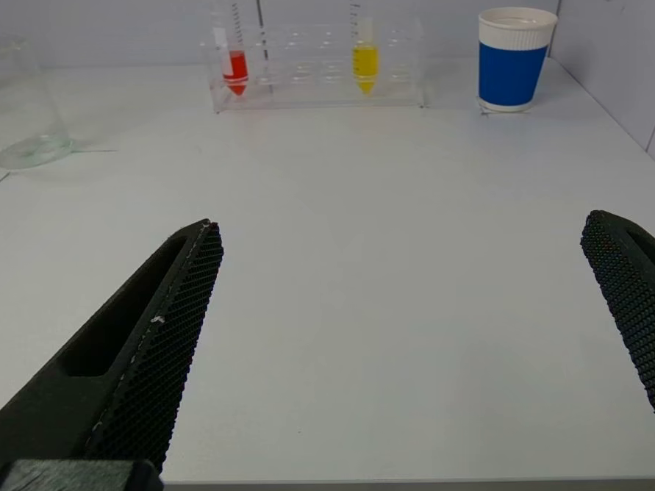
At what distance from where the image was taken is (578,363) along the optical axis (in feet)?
0.831

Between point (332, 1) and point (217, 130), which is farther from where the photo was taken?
point (332, 1)

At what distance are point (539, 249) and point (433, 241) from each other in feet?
0.247

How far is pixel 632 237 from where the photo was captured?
10.1 centimetres

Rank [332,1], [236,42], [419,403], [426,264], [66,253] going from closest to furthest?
[419,403], [426,264], [66,253], [236,42], [332,1]

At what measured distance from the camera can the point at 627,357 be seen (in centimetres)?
25.2

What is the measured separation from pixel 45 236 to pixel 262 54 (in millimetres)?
399

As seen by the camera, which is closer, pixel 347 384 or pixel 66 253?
pixel 347 384

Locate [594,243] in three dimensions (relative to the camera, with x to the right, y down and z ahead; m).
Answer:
(0.065, 0.000, 0.112)

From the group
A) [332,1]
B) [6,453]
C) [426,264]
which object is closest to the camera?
[6,453]

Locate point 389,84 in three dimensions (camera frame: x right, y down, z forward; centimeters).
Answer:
(7.2, -18.3, 54.5)

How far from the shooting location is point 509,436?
22.5 cm

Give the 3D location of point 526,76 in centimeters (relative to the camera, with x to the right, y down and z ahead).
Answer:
(20.5, -17.4, 47.6)

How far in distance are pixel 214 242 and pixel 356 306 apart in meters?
0.191

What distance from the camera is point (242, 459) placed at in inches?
9.01

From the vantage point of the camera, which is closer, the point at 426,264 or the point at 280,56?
the point at 426,264

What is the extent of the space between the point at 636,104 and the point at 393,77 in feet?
0.839

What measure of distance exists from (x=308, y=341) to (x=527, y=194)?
8.90 inches

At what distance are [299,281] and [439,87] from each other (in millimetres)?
365

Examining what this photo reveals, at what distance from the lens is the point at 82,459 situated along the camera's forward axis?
67mm

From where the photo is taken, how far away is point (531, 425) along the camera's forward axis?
227 mm

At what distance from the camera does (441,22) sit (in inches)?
25.07

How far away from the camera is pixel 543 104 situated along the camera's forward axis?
0.522m
